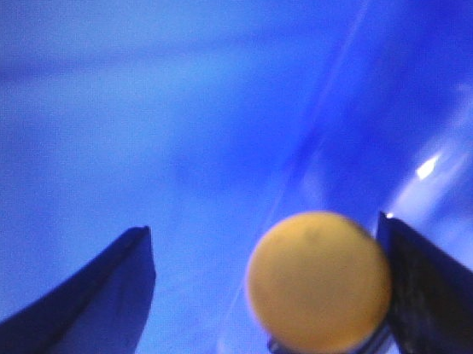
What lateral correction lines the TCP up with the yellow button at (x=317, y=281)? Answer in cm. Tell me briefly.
Approximately 1.2 cm to the right.
